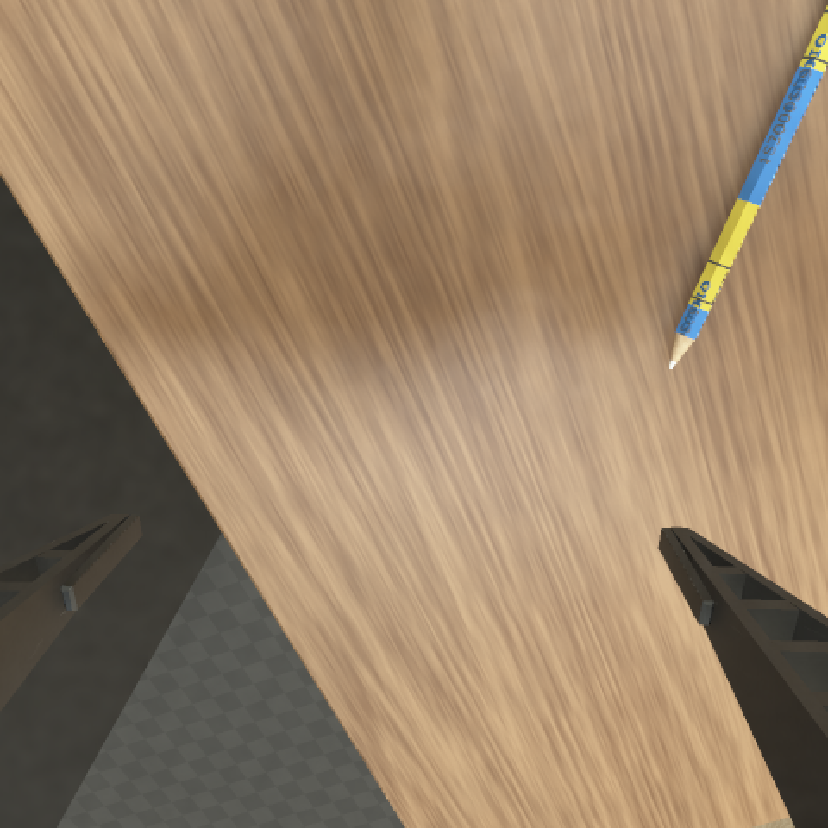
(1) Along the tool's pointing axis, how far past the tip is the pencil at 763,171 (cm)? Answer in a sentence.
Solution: The remaining forward travel before the fingers are even with the pencil at 763,171 is 7.9 cm.
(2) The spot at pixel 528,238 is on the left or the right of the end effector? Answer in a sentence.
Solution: With respect to the fingers, the spot at pixel 528,238 is located on the right.
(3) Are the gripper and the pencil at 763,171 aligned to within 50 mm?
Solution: no
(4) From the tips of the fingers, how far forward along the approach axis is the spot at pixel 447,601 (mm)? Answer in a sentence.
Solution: Ignoring sideways offset, the spot at pixel 447,601 is ahead of the fingertips along the tool axis by 88 mm.
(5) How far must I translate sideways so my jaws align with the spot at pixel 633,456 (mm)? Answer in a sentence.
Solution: The horizontal offset in the image from the tool tip to the spot at pixel 633,456 is 69 mm right.
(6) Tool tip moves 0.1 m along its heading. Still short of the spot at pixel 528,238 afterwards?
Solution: no
